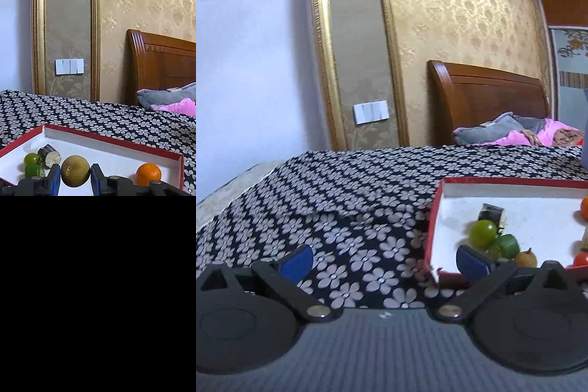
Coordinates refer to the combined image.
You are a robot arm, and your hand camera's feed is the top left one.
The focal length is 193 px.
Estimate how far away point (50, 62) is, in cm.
106.6
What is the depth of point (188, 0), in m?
1.225
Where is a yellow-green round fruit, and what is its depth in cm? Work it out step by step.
Pixel: (75, 170)
Endpoints: (75, 155), (75, 187)
Span in pixels = 187 - 155 = 32 px
True span ≈ 2.3 cm
Distance from the camera = focal length * true span / span in pixels = 193 * 2.3 / 32 = 13.9 cm
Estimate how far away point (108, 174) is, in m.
0.329
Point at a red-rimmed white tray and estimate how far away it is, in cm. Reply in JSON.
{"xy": [111, 157], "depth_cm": 37.5}
